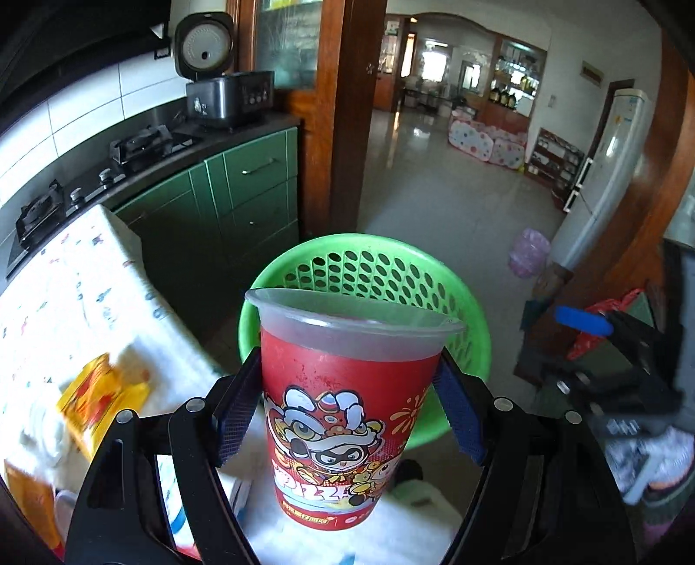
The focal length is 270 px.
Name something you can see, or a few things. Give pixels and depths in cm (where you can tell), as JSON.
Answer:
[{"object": "tabletop", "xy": [64, 295]}, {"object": "red cartoon cup", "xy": [348, 417], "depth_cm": 7.9}, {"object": "green basket", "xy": [391, 278], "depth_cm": 39.0}]

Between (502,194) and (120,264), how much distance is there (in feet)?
9.696

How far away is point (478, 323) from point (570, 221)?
5.747 ft

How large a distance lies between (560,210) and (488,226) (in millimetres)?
1688

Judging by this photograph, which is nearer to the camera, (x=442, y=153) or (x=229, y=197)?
(x=229, y=197)

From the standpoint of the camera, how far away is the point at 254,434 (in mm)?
169

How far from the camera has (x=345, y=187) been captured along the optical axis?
1.142 m

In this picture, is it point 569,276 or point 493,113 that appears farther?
point 493,113

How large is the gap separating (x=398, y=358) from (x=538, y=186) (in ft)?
13.251

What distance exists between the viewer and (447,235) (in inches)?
67.07

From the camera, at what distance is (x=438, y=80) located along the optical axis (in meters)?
4.023

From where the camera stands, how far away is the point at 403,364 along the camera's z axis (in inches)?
3.17

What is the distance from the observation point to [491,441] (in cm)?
6.1

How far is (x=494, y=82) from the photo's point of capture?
120.06 inches

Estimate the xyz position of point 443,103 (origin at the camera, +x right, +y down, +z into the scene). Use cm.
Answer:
(187.3, -353.6, 426.2)

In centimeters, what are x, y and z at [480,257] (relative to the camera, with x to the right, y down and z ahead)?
(84.6, -14.9, 158.9)

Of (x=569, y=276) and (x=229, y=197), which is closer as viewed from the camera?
(x=229, y=197)

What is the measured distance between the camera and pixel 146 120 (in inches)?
27.96
